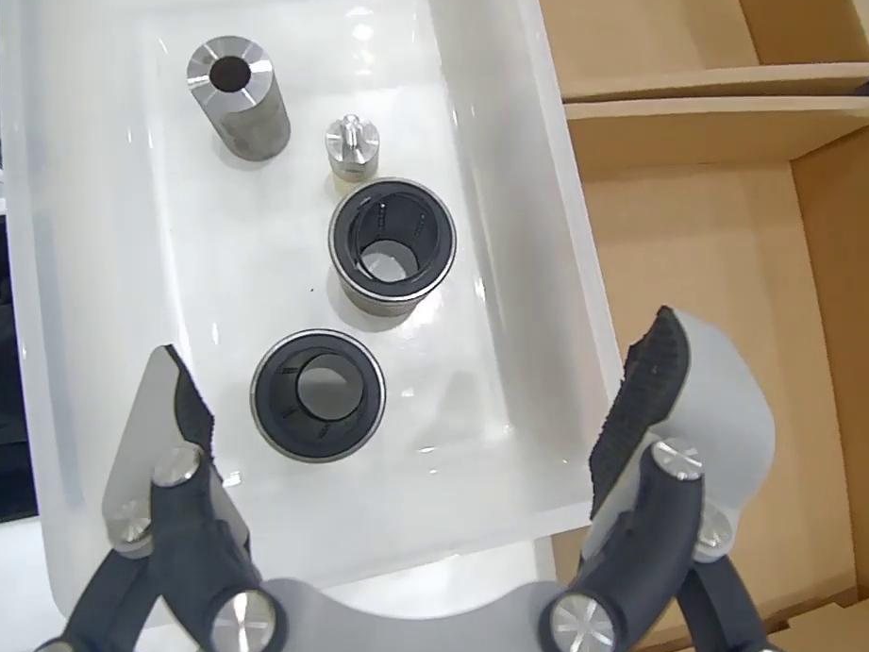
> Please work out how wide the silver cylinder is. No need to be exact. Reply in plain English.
4 centimeters wide.
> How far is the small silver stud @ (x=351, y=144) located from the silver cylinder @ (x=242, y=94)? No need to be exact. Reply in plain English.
Close to 5 centimeters.
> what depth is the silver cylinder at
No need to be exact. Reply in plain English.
Somewhere near 20 centimeters.
